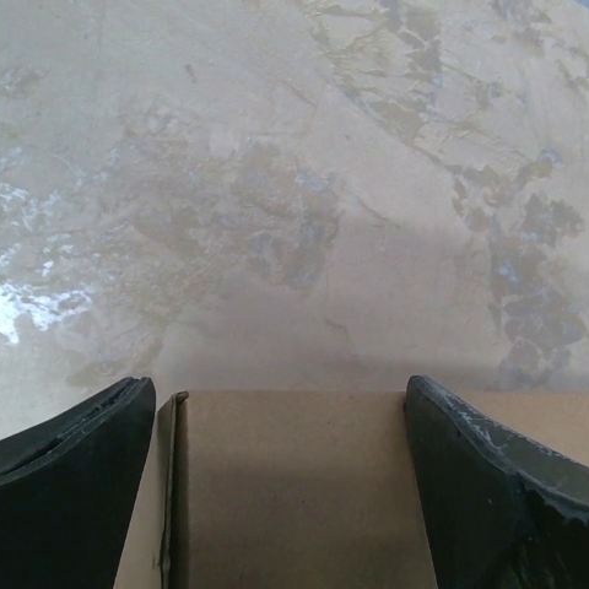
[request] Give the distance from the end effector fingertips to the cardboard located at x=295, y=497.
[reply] 0.029 m
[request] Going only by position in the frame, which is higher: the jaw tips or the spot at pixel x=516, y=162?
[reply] the spot at pixel x=516, y=162
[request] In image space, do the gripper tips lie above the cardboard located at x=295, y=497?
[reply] yes
